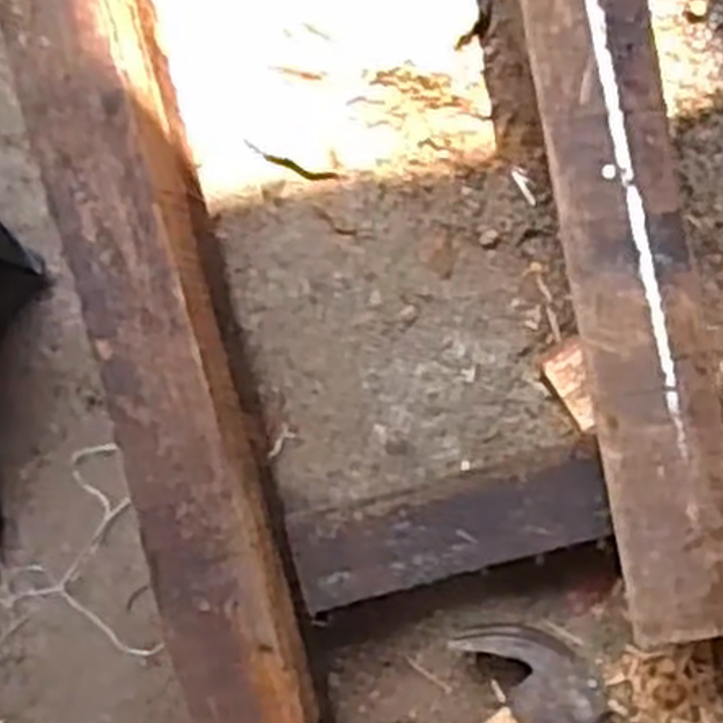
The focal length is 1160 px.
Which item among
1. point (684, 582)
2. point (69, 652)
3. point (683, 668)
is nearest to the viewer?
point (684, 582)

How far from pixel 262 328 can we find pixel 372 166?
120 mm

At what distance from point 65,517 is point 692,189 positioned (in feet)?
1.45

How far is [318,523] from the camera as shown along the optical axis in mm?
677

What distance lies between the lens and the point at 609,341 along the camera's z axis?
1.919 ft

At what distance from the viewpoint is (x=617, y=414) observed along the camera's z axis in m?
0.58

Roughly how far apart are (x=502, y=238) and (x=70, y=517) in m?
0.33

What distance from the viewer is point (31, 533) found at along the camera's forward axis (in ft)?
2.47

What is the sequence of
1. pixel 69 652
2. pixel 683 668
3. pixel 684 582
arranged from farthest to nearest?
pixel 69 652, pixel 683 668, pixel 684 582

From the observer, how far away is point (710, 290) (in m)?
0.69

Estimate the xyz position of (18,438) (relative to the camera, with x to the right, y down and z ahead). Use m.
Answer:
(-0.217, 0.052, 0.762)

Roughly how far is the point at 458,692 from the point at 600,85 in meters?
0.36

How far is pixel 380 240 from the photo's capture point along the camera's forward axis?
0.73 m

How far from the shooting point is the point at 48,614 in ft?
2.44

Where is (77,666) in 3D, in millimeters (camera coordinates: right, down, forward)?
(-179, 194, 734)

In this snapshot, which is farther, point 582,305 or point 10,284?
point 10,284

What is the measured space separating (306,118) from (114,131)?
5.40 inches

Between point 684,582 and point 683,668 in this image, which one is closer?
point 684,582

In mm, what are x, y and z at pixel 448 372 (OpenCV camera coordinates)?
(54, 8, 711)

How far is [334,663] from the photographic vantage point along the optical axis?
72.3 centimetres

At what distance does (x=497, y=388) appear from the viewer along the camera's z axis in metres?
0.71

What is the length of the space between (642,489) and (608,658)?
0.494ft
